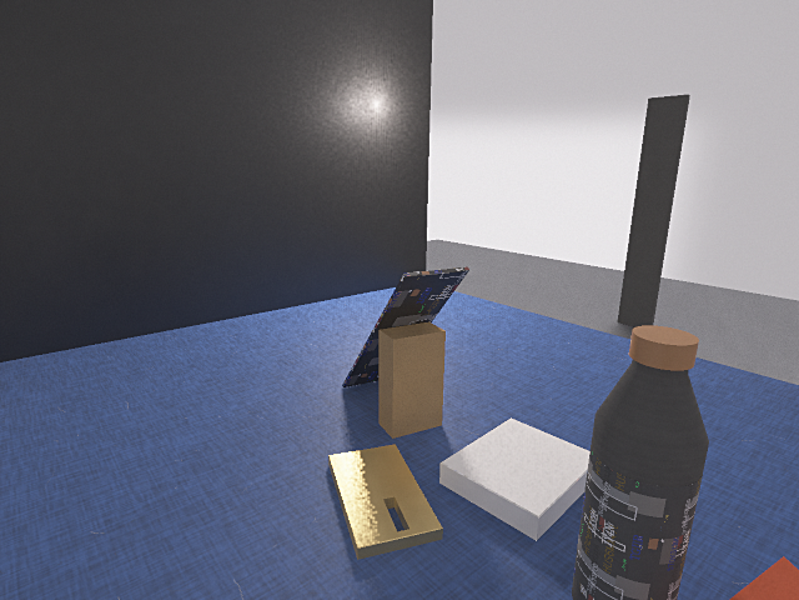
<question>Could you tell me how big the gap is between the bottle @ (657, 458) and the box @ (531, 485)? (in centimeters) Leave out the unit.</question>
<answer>3.4</answer>
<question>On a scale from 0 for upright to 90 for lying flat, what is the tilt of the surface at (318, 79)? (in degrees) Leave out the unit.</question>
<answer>0</answer>
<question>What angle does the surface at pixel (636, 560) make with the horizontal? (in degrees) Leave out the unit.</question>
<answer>90</answer>
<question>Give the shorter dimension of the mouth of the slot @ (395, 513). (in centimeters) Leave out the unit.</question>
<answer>0.9</answer>
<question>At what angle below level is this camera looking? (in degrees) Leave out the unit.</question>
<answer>15</answer>
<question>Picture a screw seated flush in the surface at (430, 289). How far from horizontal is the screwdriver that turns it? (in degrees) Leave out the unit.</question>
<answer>43</answer>
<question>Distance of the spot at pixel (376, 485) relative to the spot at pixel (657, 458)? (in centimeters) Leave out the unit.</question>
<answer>21.7</answer>
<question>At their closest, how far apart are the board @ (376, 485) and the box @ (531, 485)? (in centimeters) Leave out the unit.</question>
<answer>2.2</answer>
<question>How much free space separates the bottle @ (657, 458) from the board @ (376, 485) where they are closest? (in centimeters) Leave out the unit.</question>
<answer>8.7</answer>
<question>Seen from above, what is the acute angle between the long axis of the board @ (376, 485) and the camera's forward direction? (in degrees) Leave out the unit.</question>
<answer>18</answer>
